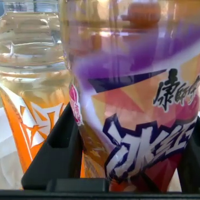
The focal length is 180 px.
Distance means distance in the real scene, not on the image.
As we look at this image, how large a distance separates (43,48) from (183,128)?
9.4 centimetres

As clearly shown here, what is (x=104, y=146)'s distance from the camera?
0.241ft

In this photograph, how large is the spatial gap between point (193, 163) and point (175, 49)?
48 mm

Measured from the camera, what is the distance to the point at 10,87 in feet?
0.40

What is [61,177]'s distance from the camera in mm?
67

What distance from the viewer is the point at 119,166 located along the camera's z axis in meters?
0.08

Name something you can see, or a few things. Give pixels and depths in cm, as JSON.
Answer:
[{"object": "bottle", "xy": [141, 111], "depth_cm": 6.2}]

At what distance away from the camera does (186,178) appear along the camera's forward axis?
0.263ft

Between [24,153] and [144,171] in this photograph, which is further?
[24,153]

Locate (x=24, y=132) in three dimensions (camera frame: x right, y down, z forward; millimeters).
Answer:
(-58, 25, 144)

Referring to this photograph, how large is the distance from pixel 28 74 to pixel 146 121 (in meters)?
0.09

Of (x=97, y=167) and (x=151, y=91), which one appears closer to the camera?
(x=151, y=91)

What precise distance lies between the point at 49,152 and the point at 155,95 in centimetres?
5.0

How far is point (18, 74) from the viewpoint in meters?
0.12

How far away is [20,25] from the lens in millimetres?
115

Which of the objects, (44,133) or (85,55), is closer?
(85,55)

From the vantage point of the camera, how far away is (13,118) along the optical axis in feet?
0.47

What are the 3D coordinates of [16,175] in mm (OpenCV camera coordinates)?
(-100, 91, 226)
